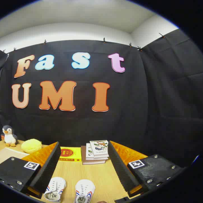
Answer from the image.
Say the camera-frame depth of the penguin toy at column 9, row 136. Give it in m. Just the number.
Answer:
0.425
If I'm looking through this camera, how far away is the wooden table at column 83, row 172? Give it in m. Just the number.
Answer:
0.380
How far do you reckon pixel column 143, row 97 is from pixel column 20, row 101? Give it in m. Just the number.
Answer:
1.374
